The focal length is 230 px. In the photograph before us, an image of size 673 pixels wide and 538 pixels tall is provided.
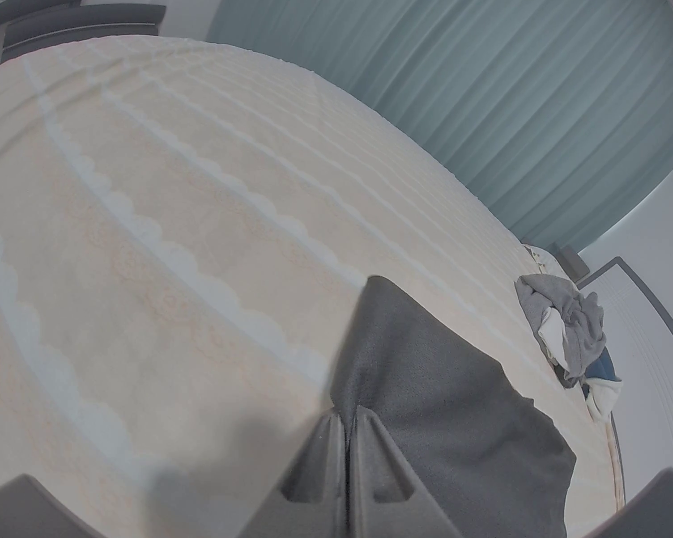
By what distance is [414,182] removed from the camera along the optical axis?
1.458 feet

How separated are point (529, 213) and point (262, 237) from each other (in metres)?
1.705

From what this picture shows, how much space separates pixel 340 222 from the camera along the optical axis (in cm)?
20.0

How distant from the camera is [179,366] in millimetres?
79

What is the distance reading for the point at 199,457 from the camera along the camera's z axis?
6.1 cm

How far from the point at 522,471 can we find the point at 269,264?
0.817 ft

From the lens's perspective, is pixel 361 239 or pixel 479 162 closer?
pixel 361 239

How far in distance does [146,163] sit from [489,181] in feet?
5.272

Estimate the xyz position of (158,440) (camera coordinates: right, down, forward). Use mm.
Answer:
(-65, 60, 57)

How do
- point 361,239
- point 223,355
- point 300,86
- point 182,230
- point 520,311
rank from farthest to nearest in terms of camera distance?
1. point 300,86
2. point 520,311
3. point 361,239
4. point 182,230
5. point 223,355

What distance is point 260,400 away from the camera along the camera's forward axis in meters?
0.086

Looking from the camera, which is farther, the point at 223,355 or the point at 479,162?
the point at 479,162

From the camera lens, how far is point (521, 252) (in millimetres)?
842

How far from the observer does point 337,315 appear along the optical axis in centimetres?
13.7

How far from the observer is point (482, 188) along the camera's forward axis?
4.174ft

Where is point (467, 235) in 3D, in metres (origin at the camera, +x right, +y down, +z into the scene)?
(0.263, -0.073, 0.428)

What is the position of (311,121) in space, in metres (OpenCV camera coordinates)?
(-0.043, -0.248, 0.359)

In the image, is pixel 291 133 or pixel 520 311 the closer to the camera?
pixel 291 133

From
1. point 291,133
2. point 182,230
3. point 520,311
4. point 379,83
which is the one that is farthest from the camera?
point 379,83

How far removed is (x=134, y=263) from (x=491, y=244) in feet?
2.169

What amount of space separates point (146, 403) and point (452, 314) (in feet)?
0.766

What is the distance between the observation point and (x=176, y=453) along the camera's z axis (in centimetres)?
5.8

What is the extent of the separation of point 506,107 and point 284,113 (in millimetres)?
1407
